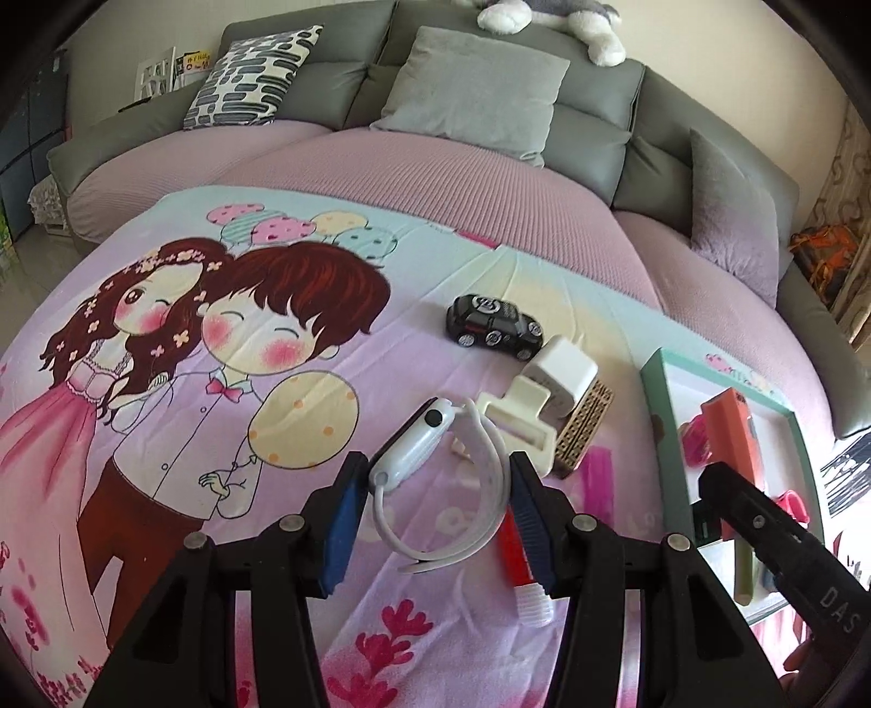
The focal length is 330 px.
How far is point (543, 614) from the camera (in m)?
0.125
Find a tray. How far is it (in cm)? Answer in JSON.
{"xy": [659, 392], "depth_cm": 21.6}
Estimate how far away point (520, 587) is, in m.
0.135
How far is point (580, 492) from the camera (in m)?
0.181
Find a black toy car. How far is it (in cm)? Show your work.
Position in the image: (493, 327)
Edge pixels: (445, 313), (543, 338)
Span in pixels = √((543 − 445)² + (338 − 313)²) = 101 px
True span ≈ 7.3 cm
Distance from the camera = focal length × true span ÷ span in pixels = 330 × 7.3 ÷ 101 = 23.9 cm
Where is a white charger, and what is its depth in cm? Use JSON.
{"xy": [564, 376], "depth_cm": 20.2}
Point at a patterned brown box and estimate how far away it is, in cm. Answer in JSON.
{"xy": [588, 431], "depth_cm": 19.3}
